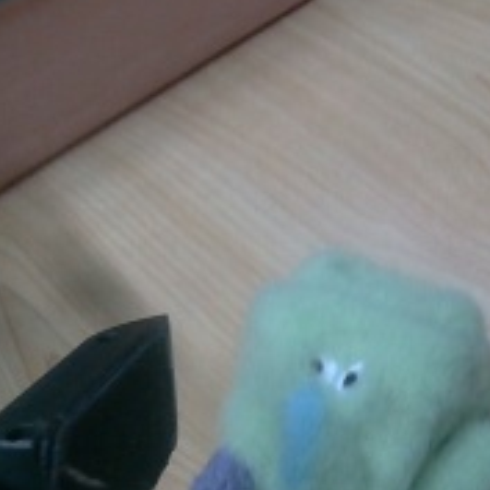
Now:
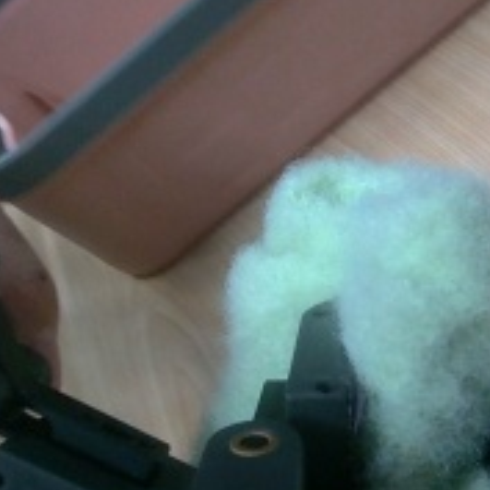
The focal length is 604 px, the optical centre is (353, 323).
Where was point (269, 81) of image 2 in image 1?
[110, 29]
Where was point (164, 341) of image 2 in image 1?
out of view
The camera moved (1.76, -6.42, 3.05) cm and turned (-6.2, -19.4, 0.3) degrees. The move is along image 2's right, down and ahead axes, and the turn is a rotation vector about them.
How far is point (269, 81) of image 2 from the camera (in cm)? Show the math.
Match in image 1: (110, 29)
Lens distortion: small
With the camera's turn undone = (110, 29) rotated by (6.2, 19.4, -0.3) degrees = (318, -30)
Disparity in y = -30 - 81 = -111 px
Pixels from centre = -30 - 323 = -353 px
Depth = (focal length * move down - pixels from centre * move ahead) / disparity = (604 * (-6.42) - (-353) * 3.05) / (-111) = (-3877.68 - (-1076.65)) / (-111) = -2801.03 / (-111) = 25.2 cm
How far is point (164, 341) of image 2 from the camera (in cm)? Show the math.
Match in image 1: out of view, so can't triangulate
Depth by eye ≈ 26.7 cm
